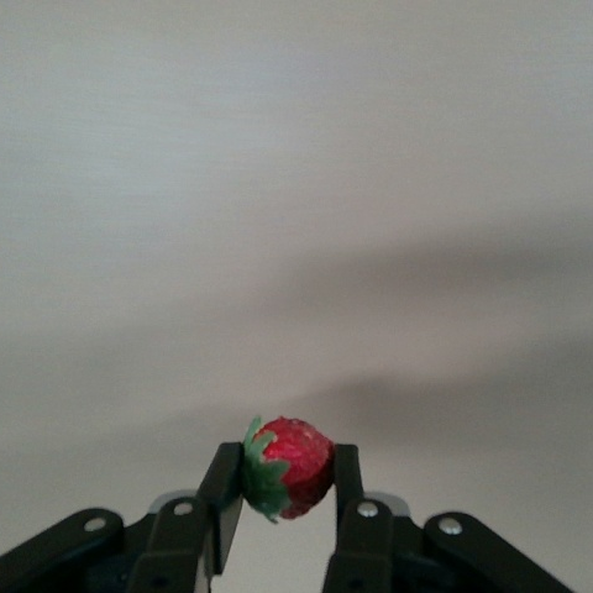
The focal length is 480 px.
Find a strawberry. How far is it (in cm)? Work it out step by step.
Location: (287, 468)
Opposite edges: (287, 419), (287, 518)
Span in pixels = 518 − 419 = 99 px
Physical span ≈ 2.9 cm
Depth = focal length × physical span ÷ span in pixels = 480 × 2.9 ÷ 99 = 14.1 cm
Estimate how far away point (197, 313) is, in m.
0.219
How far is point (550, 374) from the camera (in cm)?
21.7
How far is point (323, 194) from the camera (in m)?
0.206
